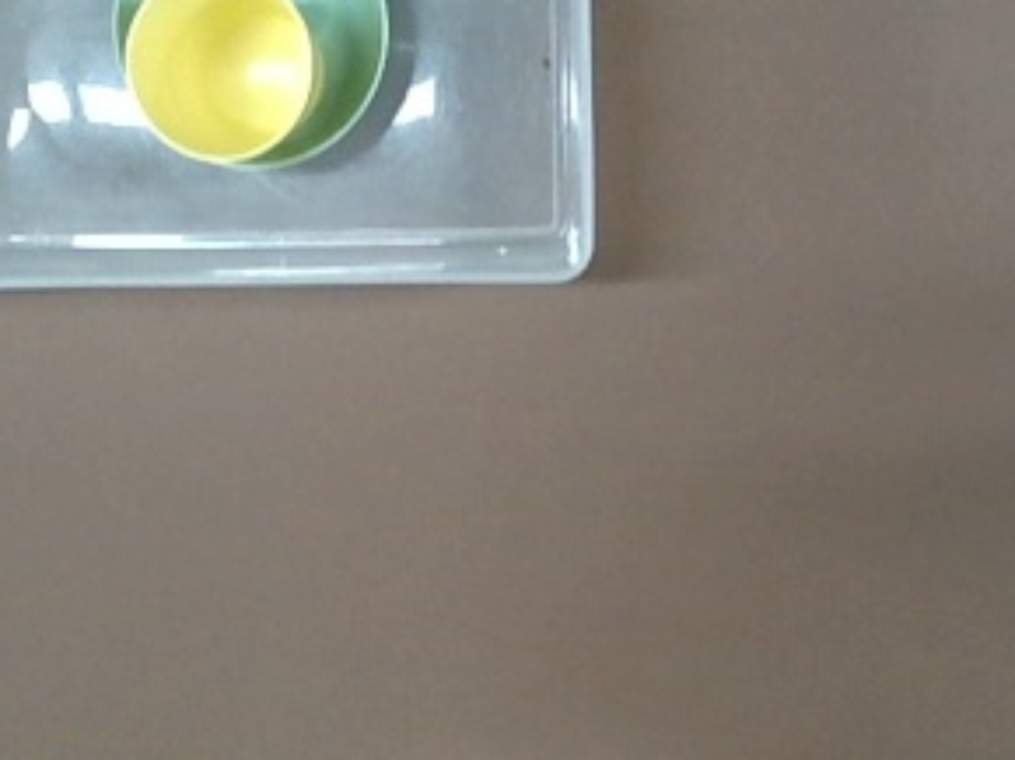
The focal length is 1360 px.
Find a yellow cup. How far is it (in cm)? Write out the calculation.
Location: (218, 57)
Edges: (142, 103), (302, 23)
Span in the image = √((302 − 142)² + (103 − 23)²) = 179 px
Real span ≈ 7.5 cm
Depth = focal length × real span ÷ span in the image = 1360 × 7.5 ÷ 179 = 57.0 cm
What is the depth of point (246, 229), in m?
0.641
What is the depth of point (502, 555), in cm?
65.9
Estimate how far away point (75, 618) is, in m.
0.664
